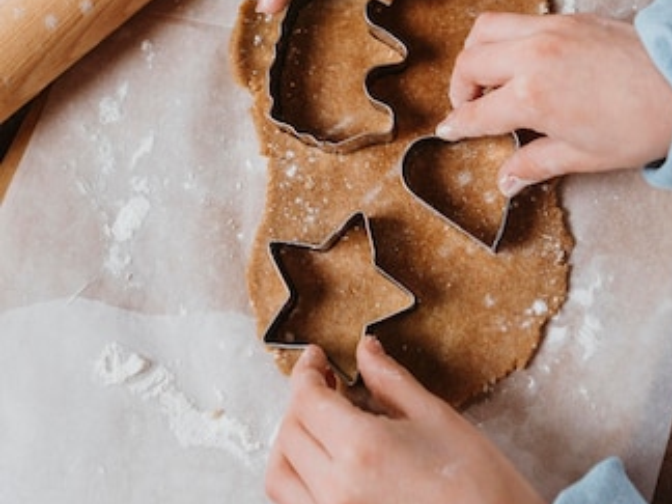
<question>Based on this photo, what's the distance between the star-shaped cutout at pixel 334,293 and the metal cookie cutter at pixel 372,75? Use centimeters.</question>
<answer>Roughly 10.3cm.</answer>
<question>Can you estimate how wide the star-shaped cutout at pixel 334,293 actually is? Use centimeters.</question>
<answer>Roughly 6.3cm.</answer>
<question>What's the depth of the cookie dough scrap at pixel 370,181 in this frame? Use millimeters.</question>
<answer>Somewhere near 812mm.</answer>
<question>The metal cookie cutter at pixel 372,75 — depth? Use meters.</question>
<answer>Roughly 0.813m from the viewpoint.</answer>
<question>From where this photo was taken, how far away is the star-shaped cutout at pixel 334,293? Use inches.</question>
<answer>The camera is 31.5in from the star-shaped cutout at pixel 334,293.</answer>
